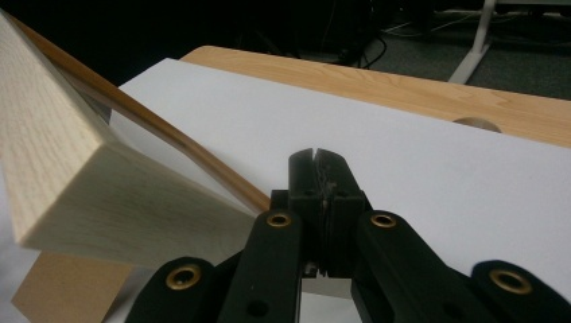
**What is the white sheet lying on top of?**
a wooden table

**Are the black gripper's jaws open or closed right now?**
The gripper's jaws look closed, or very nearly so.

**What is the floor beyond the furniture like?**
dark grey, like carpet

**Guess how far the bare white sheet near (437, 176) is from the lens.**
roughly 10.2 inches

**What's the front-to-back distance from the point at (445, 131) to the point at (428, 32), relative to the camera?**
roughly 48.0 inches

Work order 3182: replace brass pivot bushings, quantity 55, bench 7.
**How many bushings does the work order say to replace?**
The work order calls for 55 bushings to be replaced.

